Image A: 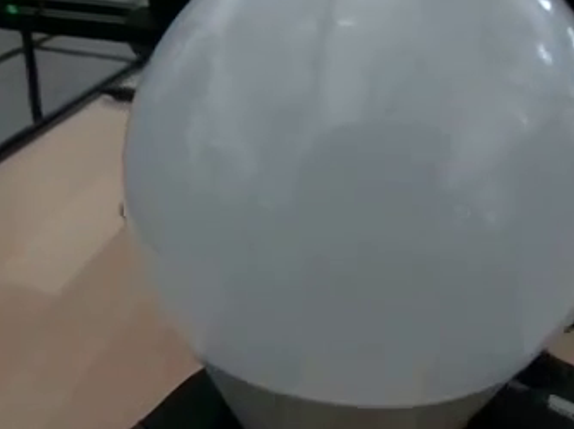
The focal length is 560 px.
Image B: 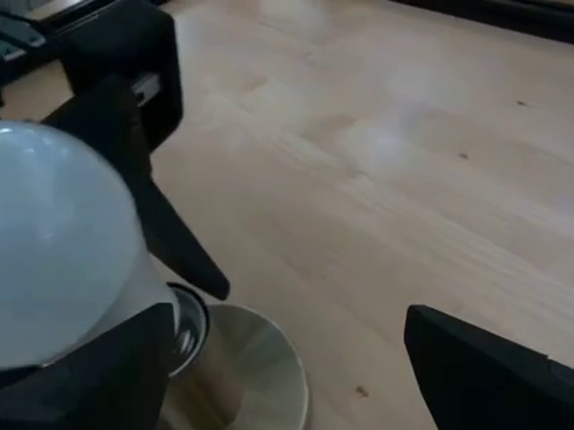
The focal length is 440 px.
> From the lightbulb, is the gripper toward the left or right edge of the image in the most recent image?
right
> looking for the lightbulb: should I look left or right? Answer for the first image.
right
